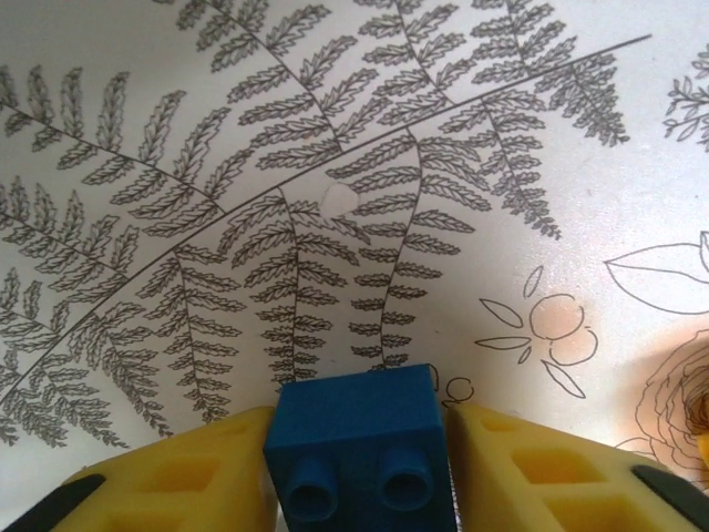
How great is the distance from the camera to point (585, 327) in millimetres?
86

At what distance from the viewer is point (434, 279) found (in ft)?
0.274

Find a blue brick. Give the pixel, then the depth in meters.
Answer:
[357,442], 0.075 meters

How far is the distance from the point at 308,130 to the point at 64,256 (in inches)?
2.15

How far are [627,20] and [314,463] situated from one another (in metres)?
0.089

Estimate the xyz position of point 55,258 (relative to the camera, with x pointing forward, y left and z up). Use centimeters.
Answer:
(8.4, 6.0, 0.2)

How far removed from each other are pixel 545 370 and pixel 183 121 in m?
0.085

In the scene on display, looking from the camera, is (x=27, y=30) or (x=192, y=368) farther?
(x=192, y=368)

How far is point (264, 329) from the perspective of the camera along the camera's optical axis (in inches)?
3.47

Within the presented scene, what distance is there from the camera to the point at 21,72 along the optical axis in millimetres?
73

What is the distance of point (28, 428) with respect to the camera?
0.098 meters

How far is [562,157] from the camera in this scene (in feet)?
0.247

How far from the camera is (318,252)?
0.270ft

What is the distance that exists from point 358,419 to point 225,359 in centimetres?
3.2

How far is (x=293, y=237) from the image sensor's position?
3.21 inches

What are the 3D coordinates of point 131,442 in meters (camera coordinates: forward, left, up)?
(0.099, 0.052, -0.041)

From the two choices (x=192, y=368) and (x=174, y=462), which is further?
(x=192, y=368)
